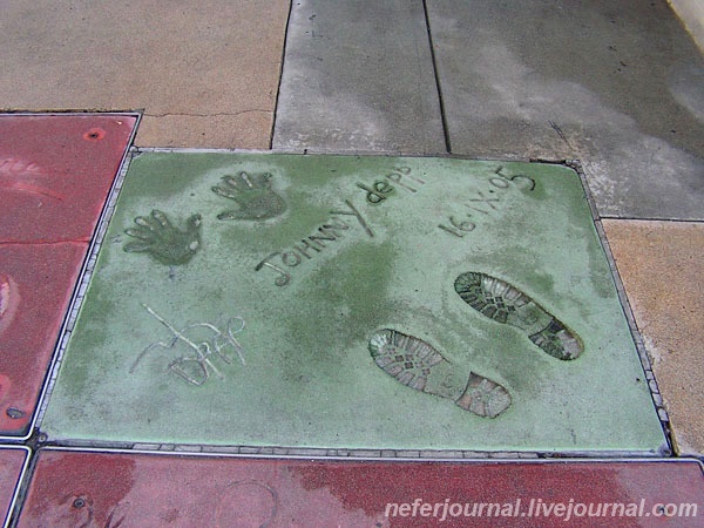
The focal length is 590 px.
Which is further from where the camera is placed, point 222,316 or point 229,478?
point 222,316

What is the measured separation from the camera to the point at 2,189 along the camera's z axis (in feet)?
9.13

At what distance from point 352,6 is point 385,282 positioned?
2615 millimetres

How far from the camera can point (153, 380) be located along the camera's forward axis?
6.91ft

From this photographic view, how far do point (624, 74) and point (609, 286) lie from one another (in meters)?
1.87

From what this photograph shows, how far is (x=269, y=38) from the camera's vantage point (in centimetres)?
388

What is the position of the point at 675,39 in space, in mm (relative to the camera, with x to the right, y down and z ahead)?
(2206, -1533, 4012)

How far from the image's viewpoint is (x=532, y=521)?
1.81 m

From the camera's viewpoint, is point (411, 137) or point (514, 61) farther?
point (514, 61)

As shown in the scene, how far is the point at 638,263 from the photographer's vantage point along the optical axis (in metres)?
2.58

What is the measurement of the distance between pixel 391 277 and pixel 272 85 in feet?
5.42

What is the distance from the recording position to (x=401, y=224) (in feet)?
8.77

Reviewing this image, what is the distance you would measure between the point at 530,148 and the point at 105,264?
2.17m

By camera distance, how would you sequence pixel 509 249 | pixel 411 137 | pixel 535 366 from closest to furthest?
pixel 535 366, pixel 509 249, pixel 411 137

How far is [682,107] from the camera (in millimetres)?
3443

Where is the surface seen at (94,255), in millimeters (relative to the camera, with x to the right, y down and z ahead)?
(-1100, -38, 2512)

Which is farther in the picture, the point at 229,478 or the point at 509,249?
the point at 509,249

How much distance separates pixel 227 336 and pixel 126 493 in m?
0.64

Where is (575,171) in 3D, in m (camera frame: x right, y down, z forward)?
(1.14, -0.47, 2.99)

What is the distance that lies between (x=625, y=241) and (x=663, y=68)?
1733mm

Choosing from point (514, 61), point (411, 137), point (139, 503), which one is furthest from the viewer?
point (514, 61)

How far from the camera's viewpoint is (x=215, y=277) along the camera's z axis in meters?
2.44

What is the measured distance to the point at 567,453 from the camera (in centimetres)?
197
